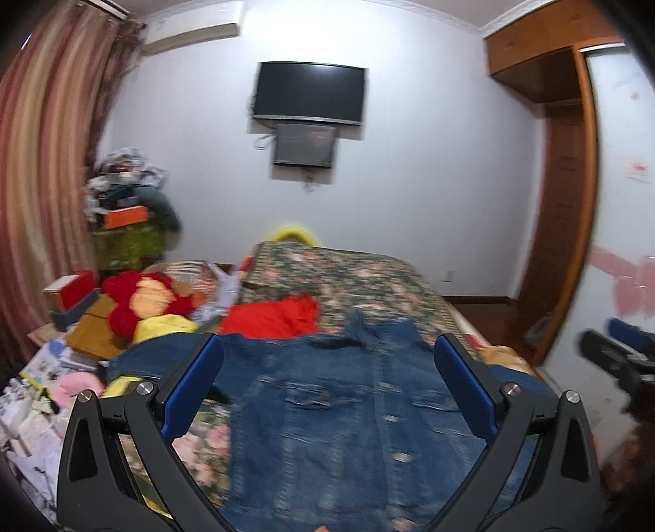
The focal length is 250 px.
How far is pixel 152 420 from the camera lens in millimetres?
51

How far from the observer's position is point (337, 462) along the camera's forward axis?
0.234m

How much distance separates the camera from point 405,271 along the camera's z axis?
1008mm

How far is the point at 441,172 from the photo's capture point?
1.644 metres

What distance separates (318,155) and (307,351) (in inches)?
51.60

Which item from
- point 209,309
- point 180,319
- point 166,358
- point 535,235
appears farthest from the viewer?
point 535,235

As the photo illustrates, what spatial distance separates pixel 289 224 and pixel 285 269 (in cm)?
91.3

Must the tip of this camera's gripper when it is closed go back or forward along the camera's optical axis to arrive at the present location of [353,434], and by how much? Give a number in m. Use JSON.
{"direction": "forward", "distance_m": 0.159}

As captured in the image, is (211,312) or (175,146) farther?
(175,146)

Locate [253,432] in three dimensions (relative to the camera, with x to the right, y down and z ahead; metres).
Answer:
(-0.113, 0.255, 0.305)

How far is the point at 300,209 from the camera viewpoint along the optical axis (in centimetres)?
168.2

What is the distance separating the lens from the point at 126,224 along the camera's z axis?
114.8cm

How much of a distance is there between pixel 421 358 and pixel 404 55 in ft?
6.409

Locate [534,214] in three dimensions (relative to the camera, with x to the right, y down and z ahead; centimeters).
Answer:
(193.2, -46.2, 174.4)

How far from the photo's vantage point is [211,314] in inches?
26.56

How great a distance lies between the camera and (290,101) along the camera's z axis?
4.474 feet

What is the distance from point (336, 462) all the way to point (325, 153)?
156.8 cm

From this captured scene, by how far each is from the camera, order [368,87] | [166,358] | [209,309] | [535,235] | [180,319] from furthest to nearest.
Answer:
[535,235], [368,87], [209,309], [180,319], [166,358]

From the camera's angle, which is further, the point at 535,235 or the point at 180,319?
the point at 535,235

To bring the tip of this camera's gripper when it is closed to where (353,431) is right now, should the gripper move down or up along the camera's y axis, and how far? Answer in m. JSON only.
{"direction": "down", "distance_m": 0.204}

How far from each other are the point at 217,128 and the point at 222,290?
1299 mm

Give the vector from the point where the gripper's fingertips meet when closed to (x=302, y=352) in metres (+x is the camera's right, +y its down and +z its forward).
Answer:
(-0.054, 0.155, 0.380)

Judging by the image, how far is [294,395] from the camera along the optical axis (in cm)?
39.7

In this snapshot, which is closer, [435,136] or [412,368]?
[412,368]

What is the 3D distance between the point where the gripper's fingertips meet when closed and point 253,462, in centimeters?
26.8

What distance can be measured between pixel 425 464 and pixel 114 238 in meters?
1.792

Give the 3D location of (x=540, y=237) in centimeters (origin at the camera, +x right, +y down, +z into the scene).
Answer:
(191.4, -23.3, 166.0)
